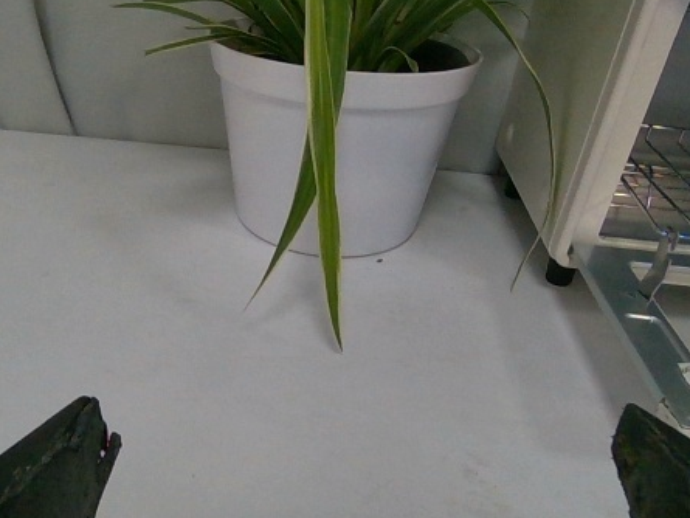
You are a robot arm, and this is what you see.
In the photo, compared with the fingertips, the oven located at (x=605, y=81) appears higher.
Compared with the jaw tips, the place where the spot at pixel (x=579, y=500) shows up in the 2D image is lower.
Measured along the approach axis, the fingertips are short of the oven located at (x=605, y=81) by 11 in.
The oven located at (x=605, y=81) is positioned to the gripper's right.
